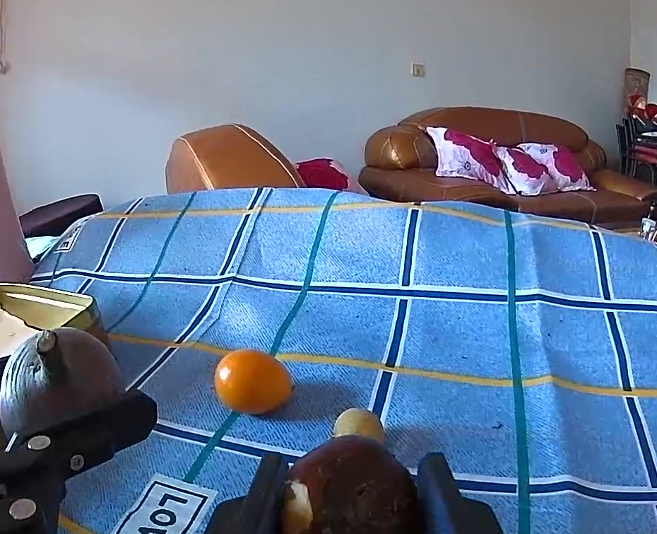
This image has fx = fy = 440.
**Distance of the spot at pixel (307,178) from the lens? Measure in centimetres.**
Close to 196.1cm.

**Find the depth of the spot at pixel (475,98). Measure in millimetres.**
2850mm or so.

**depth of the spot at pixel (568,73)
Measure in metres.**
3.020m, roughly.

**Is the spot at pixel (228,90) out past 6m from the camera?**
no

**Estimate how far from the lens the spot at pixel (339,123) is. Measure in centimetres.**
Roughly 261.8cm.

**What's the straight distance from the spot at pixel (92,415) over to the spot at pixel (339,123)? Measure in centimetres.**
About 268.0cm apart.

